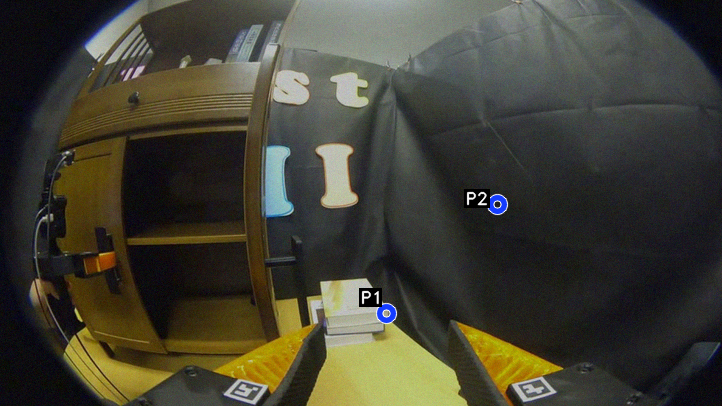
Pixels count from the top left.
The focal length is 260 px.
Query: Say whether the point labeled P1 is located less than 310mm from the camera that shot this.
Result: No
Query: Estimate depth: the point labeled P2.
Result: About 624mm
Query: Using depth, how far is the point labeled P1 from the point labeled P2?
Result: About 460mm
